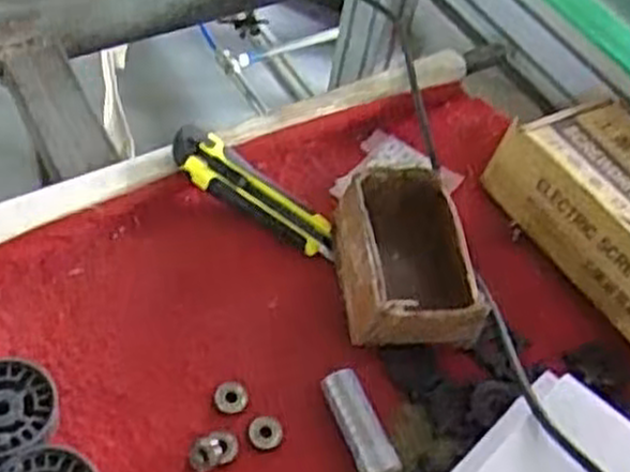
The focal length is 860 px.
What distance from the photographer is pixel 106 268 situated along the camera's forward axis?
0.626 meters

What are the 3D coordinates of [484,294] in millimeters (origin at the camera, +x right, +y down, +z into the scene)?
(115, 40, 597)

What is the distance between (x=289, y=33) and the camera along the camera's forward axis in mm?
1761

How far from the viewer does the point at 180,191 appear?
0.661m

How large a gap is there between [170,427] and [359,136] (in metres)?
0.309

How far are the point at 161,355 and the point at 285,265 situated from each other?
0.394 feet

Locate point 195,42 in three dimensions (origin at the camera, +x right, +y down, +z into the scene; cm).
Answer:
(-24.0, -39.1, 170.8)

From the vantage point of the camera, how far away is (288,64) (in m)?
1.809

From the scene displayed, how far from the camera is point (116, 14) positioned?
82.1 centimetres

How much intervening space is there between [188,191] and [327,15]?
118.2cm

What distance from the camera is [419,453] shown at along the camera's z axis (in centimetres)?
57.4

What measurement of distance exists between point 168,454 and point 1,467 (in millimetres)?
103

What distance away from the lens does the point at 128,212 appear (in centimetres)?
64.5

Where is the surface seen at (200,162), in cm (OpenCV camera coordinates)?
(-8.8, -5.7, 66.0)

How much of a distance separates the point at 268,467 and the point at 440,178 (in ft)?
0.853

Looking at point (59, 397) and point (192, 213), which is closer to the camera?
point (59, 397)

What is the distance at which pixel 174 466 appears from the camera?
1.785 ft

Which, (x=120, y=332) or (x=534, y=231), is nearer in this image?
(x=120, y=332)

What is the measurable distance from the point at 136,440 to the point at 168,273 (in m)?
0.127

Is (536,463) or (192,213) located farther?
(192,213)

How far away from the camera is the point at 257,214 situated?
665 millimetres

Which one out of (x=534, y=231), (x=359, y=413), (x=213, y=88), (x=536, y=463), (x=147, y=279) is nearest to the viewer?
(x=536, y=463)

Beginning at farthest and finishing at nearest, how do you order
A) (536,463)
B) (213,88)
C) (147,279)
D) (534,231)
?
(213,88), (534,231), (147,279), (536,463)
